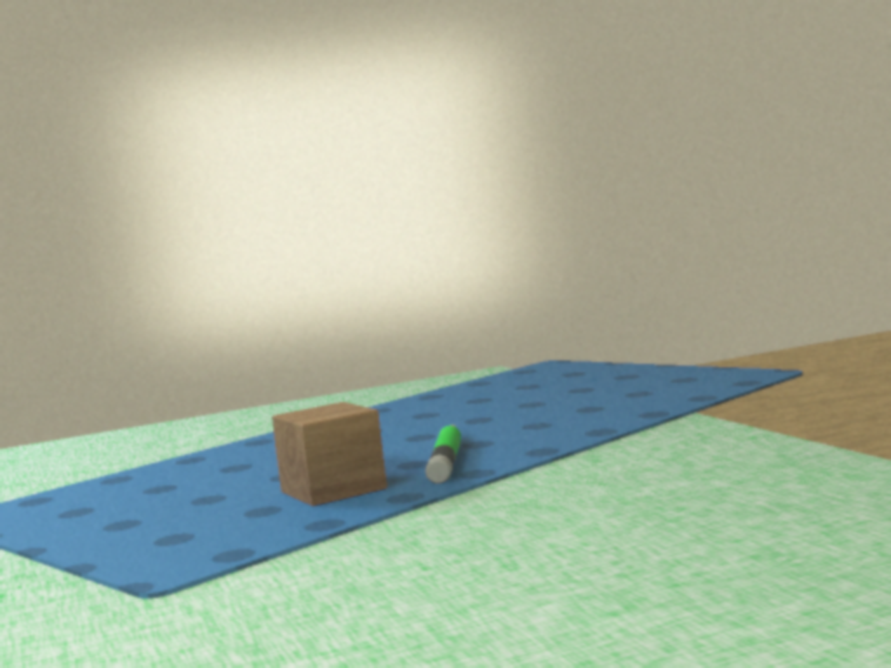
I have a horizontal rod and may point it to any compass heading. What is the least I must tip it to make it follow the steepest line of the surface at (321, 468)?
Approximately 90°.

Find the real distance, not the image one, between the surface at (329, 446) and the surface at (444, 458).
Approximately 65 millimetres.

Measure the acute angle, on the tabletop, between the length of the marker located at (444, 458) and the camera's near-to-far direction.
Approximately 5°.

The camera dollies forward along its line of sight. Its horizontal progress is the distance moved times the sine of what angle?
Approximately 83°.

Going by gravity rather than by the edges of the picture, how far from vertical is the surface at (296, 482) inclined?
Approximately 0°.

